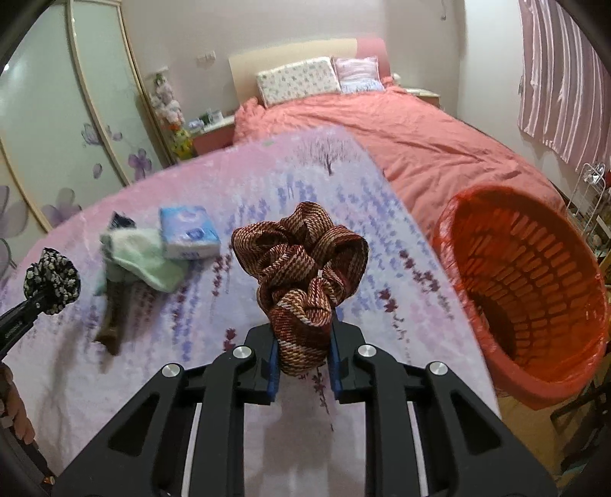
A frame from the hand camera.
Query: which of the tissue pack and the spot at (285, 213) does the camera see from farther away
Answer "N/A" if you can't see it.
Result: Farther: the spot at (285, 213)
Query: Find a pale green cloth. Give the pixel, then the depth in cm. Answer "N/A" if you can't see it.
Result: (145, 260), 17.2 cm
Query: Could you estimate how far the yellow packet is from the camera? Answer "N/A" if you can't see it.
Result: N/A
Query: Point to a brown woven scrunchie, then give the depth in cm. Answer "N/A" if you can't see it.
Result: (302, 264), 11.3 cm
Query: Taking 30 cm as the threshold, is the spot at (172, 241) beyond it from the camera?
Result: nope
